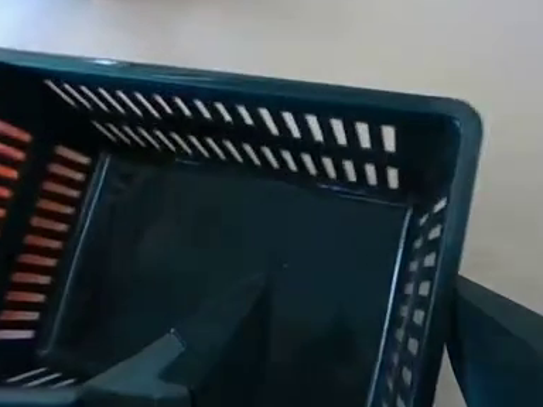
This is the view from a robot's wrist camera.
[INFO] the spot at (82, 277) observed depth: 18cm.
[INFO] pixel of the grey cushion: Not in this picture.
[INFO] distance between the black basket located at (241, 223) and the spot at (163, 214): 3cm.
